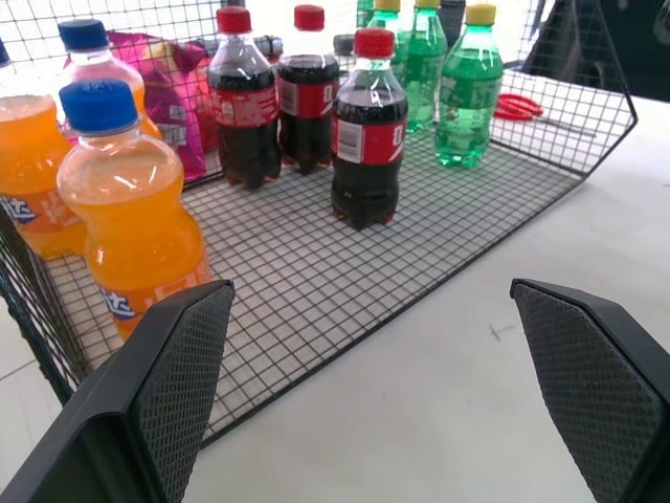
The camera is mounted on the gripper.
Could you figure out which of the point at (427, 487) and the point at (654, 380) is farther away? the point at (427, 487)
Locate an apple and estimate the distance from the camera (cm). can't see any apple
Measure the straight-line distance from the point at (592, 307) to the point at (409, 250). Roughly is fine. 28 cm
